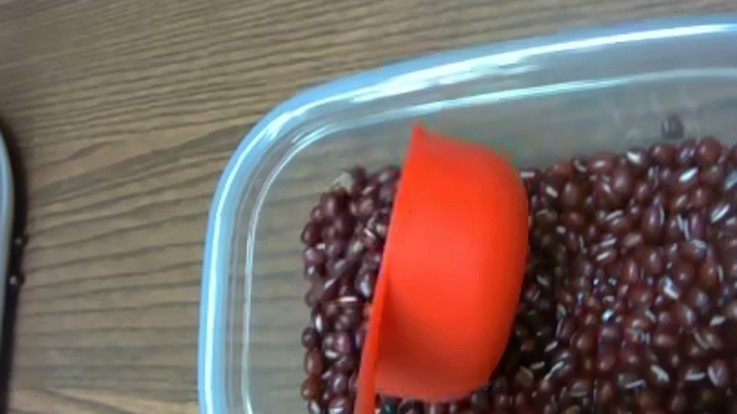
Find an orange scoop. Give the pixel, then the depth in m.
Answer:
[449,271], 0.113 m

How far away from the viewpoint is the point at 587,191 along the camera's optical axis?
16.4 cm

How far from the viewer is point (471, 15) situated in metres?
0.222

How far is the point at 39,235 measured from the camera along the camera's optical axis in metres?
0.300

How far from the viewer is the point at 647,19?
0.194 m

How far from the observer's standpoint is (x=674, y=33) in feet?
0.393

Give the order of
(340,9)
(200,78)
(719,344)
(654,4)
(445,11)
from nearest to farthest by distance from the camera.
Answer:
(719,344)
(654,4)
(445,11)
(340,9)
(200,78)

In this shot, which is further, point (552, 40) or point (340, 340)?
point (340, 340)

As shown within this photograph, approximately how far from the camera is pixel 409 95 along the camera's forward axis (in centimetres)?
14.6

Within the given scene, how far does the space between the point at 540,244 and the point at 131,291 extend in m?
0.187

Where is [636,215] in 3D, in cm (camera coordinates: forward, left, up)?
(15.7, -7.2, -0.2)

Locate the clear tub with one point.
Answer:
(229, 253)

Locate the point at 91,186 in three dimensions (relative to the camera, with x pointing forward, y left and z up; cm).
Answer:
(29.1, 13.5, 1.0)

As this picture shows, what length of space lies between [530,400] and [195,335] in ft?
0.483

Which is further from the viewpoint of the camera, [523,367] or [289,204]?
[289,204]

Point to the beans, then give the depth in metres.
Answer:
[674,325], 0.150 metres

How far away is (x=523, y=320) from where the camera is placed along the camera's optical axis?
0.164 m

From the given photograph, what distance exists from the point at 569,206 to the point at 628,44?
2.07 inches

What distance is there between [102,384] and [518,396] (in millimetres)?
194

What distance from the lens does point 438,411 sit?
0.161 meters
